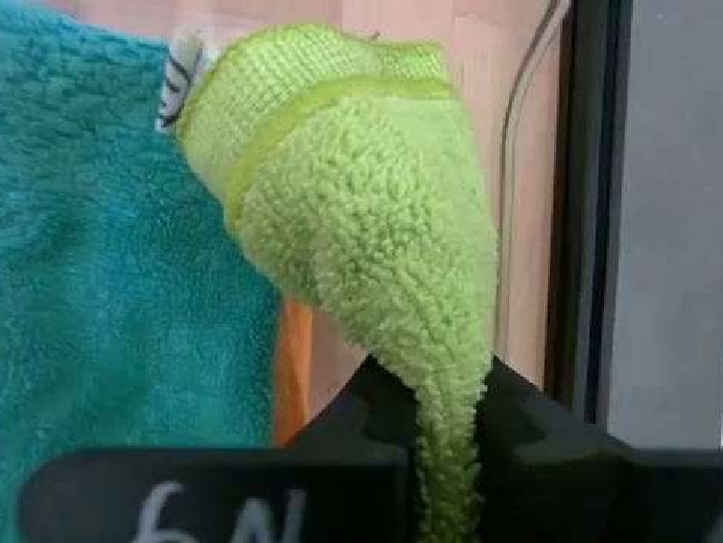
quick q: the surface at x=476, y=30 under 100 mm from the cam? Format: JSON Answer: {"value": false}
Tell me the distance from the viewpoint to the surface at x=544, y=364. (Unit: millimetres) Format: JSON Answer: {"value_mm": 229}
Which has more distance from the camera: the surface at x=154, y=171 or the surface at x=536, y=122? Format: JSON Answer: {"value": "surface at x=536, y=122"}
